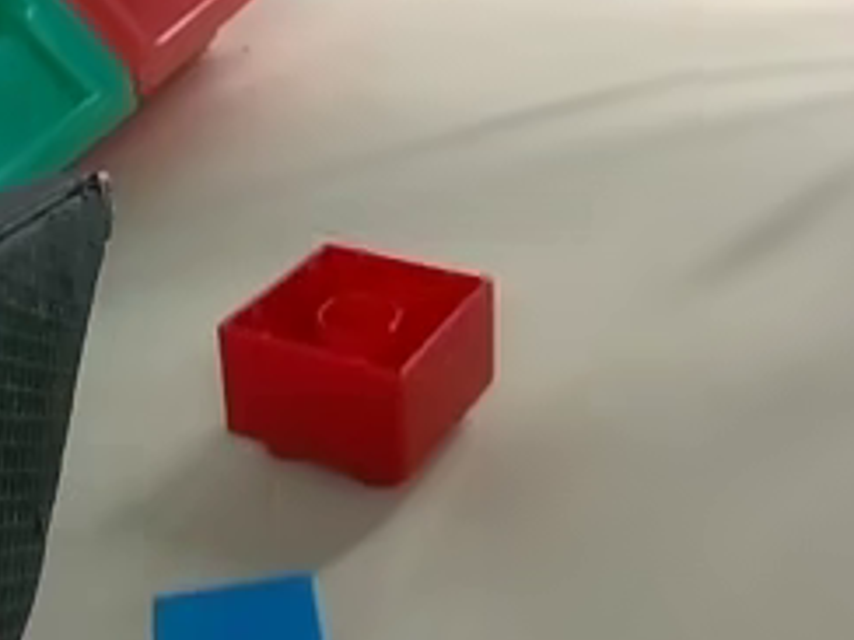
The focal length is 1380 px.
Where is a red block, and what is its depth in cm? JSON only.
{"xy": [358, 361], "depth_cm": 20.5}
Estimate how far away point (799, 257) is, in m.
0.28
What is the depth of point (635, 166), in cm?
32.4
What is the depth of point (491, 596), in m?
0.19
